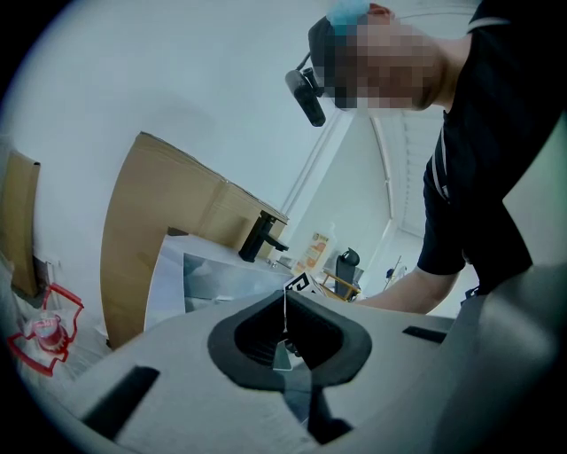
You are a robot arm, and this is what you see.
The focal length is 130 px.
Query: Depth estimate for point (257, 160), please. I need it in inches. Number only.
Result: 18.3
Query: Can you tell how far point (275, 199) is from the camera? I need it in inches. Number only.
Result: 22.4
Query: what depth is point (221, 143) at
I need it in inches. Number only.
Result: 14.6
